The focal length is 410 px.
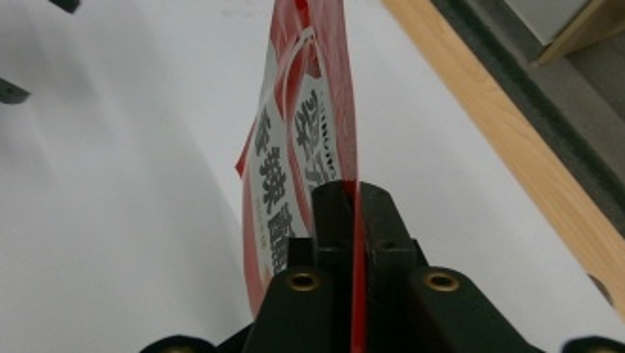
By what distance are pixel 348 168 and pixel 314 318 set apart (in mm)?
41

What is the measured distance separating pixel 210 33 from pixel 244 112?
0.337 feet

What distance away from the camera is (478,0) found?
58.08 inches

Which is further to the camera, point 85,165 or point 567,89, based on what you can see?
point 567,89

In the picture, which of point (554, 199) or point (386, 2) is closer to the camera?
point (554, 199)

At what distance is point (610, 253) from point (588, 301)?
0.083 m

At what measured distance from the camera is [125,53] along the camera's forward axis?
390 millimetres

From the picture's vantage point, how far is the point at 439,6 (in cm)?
149.8

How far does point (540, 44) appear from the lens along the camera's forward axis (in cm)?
137.7

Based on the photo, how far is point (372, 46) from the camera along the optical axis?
0.456 metres

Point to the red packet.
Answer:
(304, 123)

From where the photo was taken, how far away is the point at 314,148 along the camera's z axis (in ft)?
0.436

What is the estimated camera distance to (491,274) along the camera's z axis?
0.355 metres

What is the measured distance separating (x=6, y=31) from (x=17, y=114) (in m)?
0.095

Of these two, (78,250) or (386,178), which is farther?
(386,178)

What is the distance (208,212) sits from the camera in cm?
33.2

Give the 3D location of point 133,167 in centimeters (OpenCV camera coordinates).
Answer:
(-14.9, -0.8, 33.9)

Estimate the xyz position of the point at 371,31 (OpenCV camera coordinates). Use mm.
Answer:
(66, -163, 466)
